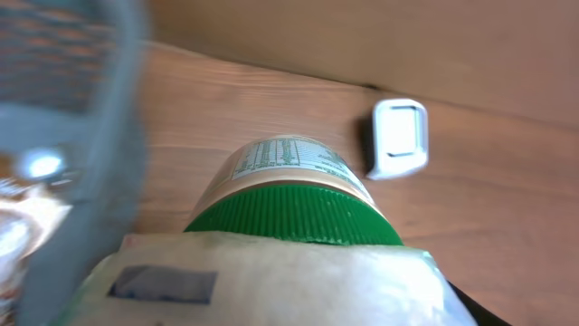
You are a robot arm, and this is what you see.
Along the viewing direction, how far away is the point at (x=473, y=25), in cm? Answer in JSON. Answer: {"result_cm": 41.0}
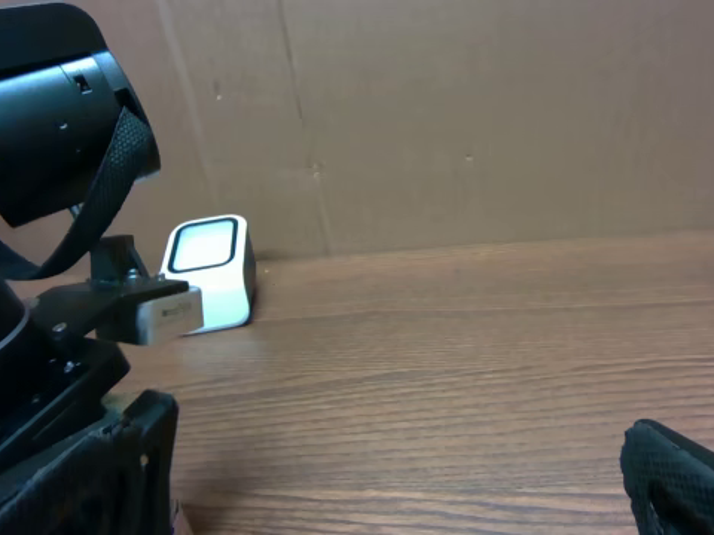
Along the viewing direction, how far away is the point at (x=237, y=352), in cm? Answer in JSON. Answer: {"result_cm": 48.0}
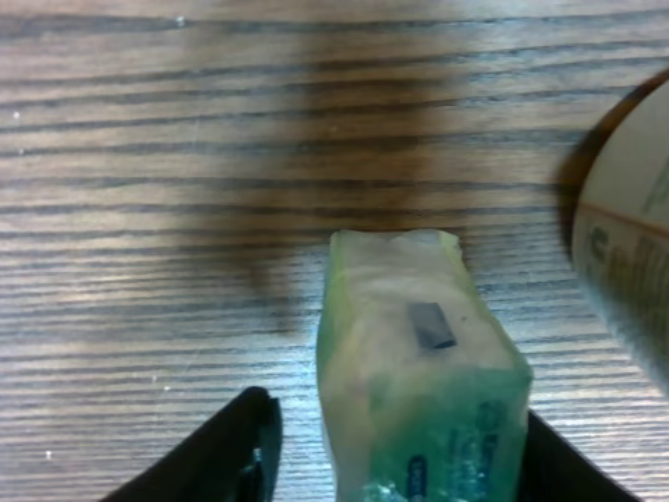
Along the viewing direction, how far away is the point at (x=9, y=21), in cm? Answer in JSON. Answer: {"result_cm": 8.9}
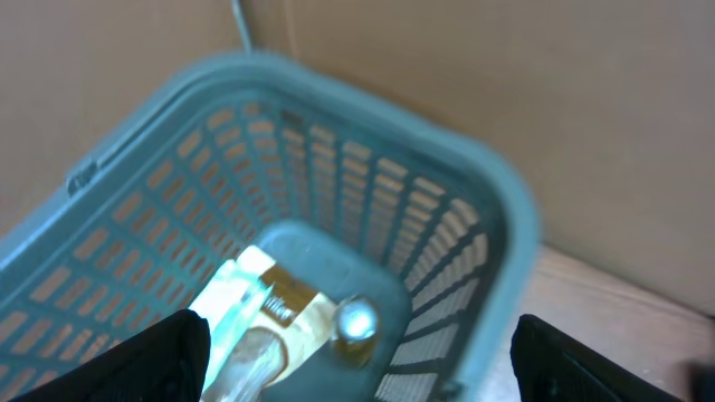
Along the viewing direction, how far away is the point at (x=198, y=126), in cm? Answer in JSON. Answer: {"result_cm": 31.5}
